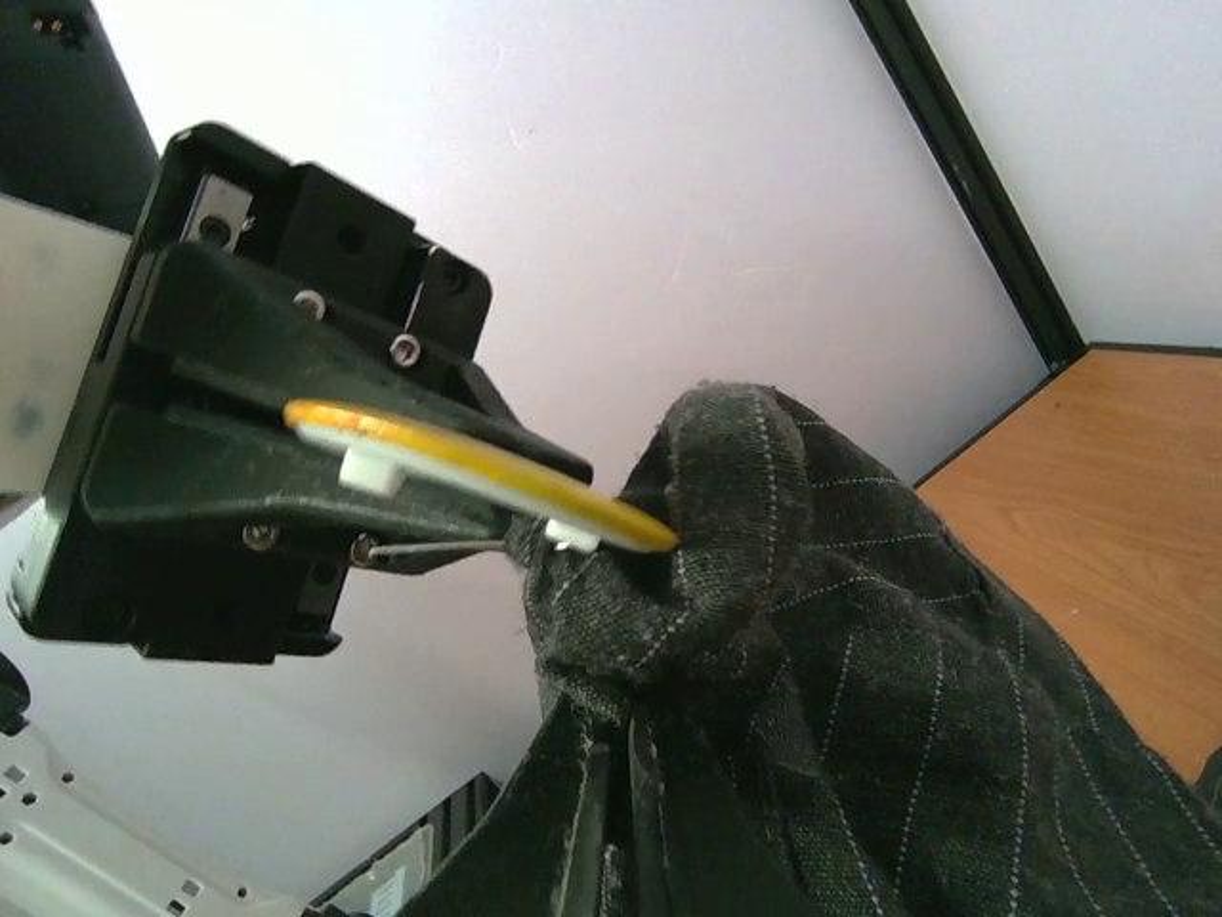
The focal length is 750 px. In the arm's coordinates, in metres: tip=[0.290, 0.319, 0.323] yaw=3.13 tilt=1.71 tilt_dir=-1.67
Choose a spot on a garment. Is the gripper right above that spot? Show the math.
Garment: pixel (919, 746)
Where the gripper would land: (621, 709)
Offset right in the image ≈ 0.030 m
Offset up in the image ≈ 0.004 m
Image right, in the arm's axes = (cos(yaw), sin(yaw)) = (cos(3.13), sin(3.13)) = (-1.000, 0.012)
Image up, in the arm's axes = (-sin(yaw), cos(yaw)) = (-0.012, -1.000)
Move = offset right * image right + offset up * image up = 0.030 * (-1.000, 0.012) + 0.004 * (-0.012, -1.000) = (-0.030, -0.004) m
New position = tip + move = (0.290, 0.319) + (-0.030, -0.004) = (0.260, 0.315) m
Length of the move = sqrt((-0.030)^2 + (-0.004)^2) = 0.030 m
Lined up (within 0.02 m)? 0.030 >= 0.02, so no
